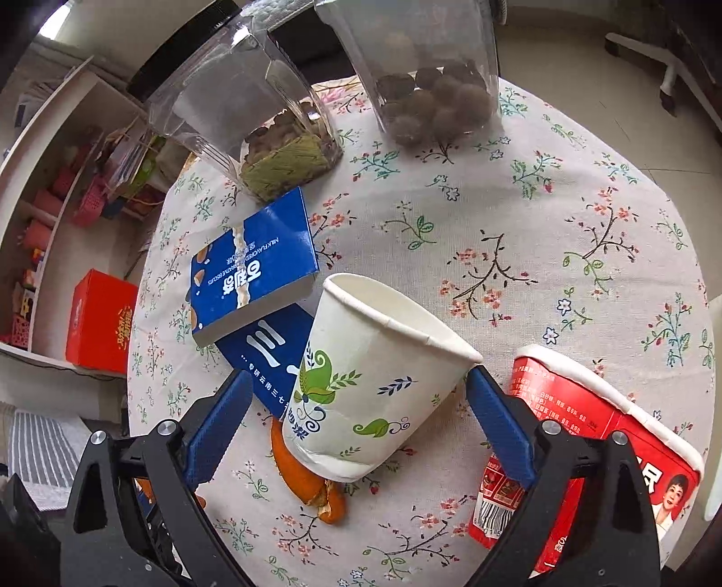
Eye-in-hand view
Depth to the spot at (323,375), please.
It's roughly 9.3 centimetres from the lens.

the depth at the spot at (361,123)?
Depth: 20.9 centimetres.

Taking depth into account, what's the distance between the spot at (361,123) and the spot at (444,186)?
Just about 10.6 centimetres.

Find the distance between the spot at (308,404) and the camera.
Somewhere near 9.8 centimetres.

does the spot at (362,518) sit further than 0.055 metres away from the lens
Yes

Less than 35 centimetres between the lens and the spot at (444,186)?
Yes

